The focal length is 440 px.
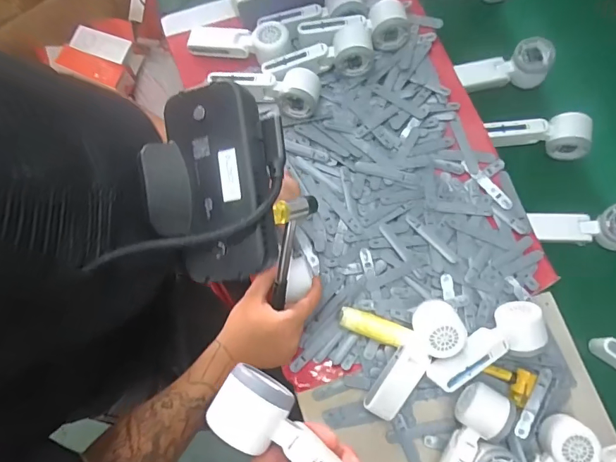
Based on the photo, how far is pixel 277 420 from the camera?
35.8 centimetres

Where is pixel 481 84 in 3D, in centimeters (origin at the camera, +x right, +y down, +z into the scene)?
(27.5, -23.2, 69.0)

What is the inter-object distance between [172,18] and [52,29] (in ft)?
2.091

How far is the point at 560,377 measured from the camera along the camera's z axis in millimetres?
578

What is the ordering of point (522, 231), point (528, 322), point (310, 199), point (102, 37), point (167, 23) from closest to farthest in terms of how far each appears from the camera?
point (310, 199) < point (528, 322) < point (522, 231) < point (167, 23) < point (102, 37)

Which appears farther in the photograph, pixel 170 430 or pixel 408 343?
pixel 408 343

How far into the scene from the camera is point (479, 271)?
610 mm

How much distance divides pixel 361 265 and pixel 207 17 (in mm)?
493

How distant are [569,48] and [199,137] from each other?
761mm

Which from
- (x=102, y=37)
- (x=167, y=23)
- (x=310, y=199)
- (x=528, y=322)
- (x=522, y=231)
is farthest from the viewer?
(x=102, y=37)

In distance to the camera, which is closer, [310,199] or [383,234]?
[310,199]

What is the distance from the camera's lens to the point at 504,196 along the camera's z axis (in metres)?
0.623

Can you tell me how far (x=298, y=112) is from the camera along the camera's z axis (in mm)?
650

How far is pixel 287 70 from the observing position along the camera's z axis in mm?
647

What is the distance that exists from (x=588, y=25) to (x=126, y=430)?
922 millimetres

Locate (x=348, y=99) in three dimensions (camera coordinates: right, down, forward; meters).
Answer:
(0.063, -0.203, 0.671)

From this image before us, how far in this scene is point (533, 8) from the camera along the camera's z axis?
2.382ft

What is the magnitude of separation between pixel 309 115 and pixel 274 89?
64 millimetres

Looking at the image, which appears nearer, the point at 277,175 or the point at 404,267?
the point at 277,175

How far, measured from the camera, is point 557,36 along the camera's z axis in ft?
2.410

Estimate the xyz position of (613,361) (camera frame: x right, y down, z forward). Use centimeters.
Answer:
(41.0, 17.5, 58.4)

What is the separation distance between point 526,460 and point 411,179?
0.395m

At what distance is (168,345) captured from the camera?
2.312 feet
